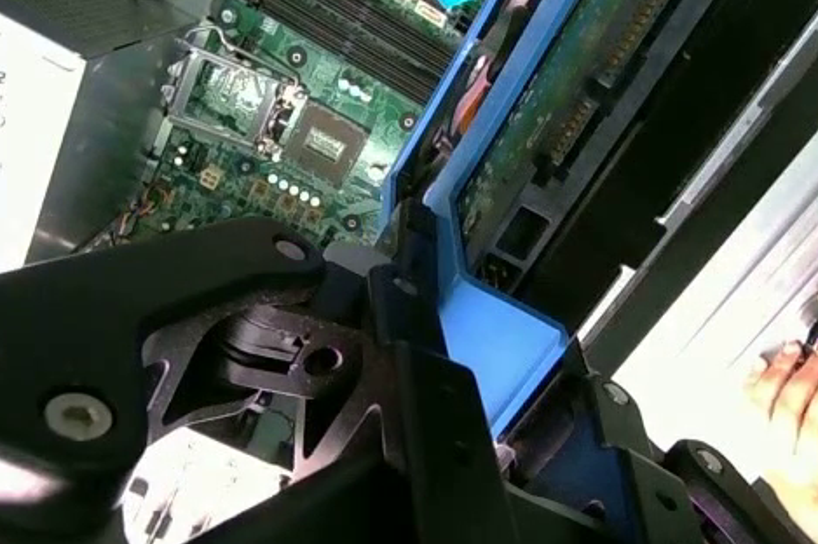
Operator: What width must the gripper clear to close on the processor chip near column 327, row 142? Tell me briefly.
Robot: Measured across, the processor chip near column 327, row 142 comes to 4.1cm.
